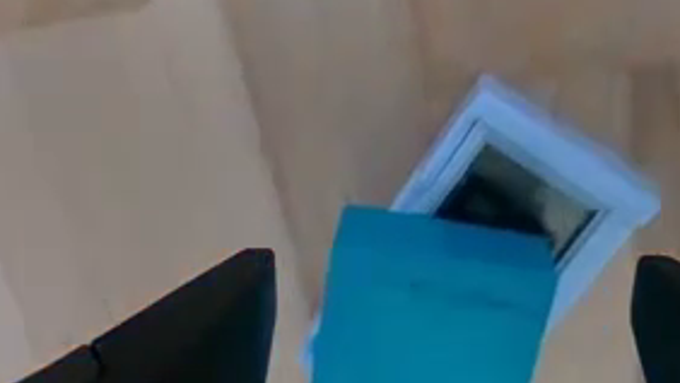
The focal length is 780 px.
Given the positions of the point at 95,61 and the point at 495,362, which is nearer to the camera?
the point at 495,362

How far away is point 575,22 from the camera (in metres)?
0.129

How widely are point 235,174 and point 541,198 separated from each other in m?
0.058

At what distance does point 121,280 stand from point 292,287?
0.116ft

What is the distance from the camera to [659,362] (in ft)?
0.314

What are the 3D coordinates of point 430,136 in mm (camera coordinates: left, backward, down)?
(-16, -140, -10)

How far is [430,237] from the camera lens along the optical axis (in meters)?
0.115

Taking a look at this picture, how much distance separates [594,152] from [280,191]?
57 millimetres

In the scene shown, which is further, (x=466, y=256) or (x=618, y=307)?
(x=618, y=307)

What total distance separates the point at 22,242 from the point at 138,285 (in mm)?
25

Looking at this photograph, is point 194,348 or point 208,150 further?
point 208,150

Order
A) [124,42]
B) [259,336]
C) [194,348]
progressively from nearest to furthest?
[194,348] → [259,336] → [124,42]

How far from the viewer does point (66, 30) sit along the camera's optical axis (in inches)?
5.69

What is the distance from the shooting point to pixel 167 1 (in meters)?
0.139

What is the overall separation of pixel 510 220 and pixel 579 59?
31 millimetres

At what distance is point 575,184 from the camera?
123 millimetres

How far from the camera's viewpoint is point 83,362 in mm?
73

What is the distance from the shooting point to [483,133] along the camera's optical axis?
0.409ft

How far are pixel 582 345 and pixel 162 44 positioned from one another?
97 millimetres

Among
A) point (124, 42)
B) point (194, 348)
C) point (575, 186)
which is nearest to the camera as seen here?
point (194, 348)

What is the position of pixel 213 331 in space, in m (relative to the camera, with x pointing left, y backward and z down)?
(0.013, -0.081, 0.014)

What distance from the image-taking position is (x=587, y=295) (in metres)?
0.145

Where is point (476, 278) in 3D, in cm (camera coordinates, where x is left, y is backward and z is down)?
(-1.9, -11.0, 1.2)
